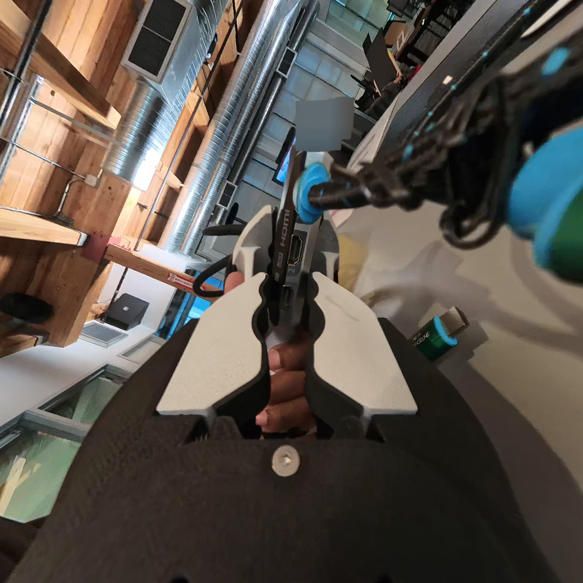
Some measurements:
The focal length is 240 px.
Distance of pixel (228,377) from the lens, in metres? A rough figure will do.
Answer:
0.07m
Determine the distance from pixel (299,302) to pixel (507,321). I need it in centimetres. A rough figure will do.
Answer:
9cm
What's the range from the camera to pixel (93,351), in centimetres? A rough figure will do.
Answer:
300cm
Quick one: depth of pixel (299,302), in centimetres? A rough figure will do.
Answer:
13cm
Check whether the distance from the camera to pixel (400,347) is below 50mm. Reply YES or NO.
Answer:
NO
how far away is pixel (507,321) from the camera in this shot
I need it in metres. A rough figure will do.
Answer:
0.11m
